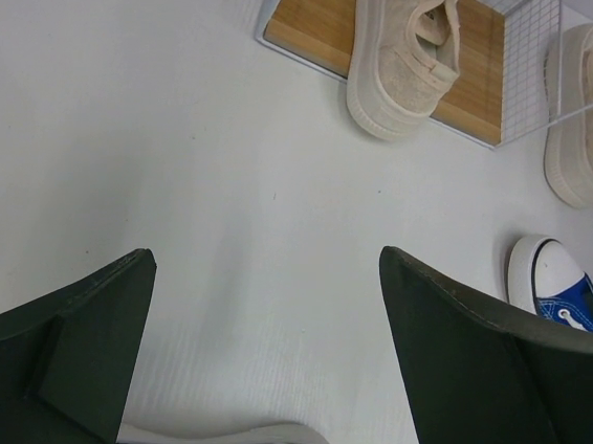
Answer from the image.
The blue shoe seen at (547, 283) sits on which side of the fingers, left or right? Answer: right
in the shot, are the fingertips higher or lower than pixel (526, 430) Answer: higher
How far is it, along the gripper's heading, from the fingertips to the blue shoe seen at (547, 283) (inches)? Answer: 4.6 inches
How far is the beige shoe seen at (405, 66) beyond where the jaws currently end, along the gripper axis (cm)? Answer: 22.5 centimetres
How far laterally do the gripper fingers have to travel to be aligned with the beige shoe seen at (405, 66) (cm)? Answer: 11.5 centimetres to the right
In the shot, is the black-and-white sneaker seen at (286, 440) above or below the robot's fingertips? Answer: below
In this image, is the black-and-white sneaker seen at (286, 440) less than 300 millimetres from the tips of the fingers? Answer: yes
